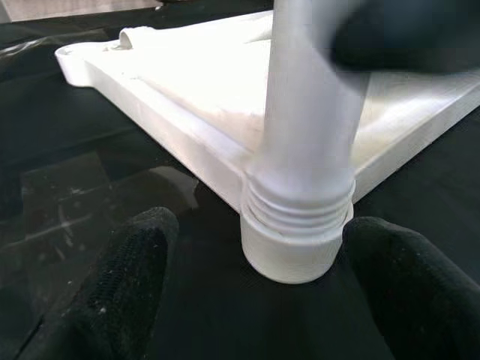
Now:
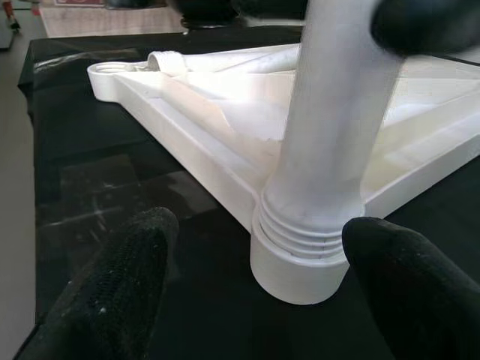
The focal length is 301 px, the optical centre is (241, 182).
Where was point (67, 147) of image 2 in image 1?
[29, 148]
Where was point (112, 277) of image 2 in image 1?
on the gripper
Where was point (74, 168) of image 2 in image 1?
[37, 173]
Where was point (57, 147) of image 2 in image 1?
[17, 149]
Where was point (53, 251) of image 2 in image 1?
[12, 278]
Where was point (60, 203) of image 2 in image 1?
[20, 217]
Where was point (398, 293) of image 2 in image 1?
on the gripper
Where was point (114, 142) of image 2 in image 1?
[82, 138]
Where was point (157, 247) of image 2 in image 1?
on the gripper
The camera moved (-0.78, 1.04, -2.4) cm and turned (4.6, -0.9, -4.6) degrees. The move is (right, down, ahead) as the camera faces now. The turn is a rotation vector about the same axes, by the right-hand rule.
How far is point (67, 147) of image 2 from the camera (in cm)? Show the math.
In image 1: (29, 148)
Lens distortion: small
With the camera's turn undone = (29, 148) rotated by (-4.6, 0.9, 4.6) degrees = (40, 156)
Disparity in x = 40 - 67 = -27 px
Pixels from centre = 40 - 241 = -201 px
Depth = (focal length · move right - pixels from centre · move ahead) / disparity = (301 · (-0.78) - (-201) · (-2.4)) / (-27) = (-234.78 - 482.4) / (-27) = -717.18 / (-27) = 26.6 cm
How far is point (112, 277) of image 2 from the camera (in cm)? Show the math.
In image 1: it moves with the camera, so can't triangulate
Estimated depth ≈ 6.4 cm
